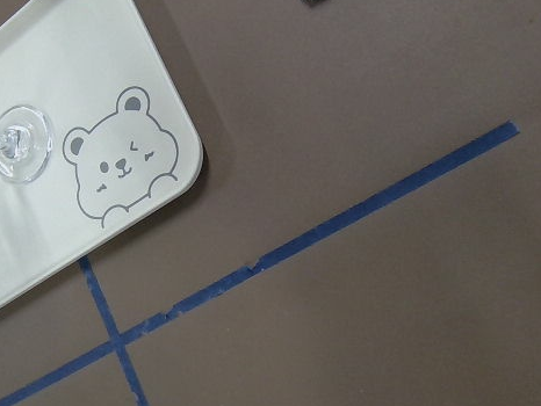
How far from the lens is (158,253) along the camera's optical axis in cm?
41.0

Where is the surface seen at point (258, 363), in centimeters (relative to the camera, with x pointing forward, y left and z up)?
(37.6, 0.9, -11.4)

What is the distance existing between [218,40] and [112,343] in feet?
0.824

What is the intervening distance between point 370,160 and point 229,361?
0.568 feet

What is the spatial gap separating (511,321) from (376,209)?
0.342ft

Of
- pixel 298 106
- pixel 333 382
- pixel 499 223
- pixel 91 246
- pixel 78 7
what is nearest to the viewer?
pixel 499 223

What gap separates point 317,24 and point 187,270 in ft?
0.658

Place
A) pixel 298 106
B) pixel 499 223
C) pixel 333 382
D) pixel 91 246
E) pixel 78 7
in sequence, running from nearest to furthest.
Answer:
pixel 499 223
pixel 333 382
pixel 298 106
pixel 91 246
pixel 78 7

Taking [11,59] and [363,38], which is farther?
[11,59]

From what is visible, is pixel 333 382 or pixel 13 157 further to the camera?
pixel 13 157

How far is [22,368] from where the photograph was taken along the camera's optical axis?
0.446 meters

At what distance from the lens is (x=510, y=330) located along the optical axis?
326 mm

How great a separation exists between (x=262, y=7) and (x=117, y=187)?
0.177 meters

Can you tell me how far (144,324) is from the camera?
1.343 ft

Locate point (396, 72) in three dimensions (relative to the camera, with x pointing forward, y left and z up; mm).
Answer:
(362, -82, 86)

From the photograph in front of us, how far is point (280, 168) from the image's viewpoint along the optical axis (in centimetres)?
38.3

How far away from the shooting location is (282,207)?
0.380 metres

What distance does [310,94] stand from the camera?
1.247 feet

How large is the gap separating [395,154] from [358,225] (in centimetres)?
5.2

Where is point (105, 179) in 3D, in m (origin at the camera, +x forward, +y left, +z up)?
(0.431, 0.135, 0.019)

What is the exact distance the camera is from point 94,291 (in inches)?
16.83

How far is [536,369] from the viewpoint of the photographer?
31.9 centimetres

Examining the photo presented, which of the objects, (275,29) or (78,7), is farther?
(78,7)
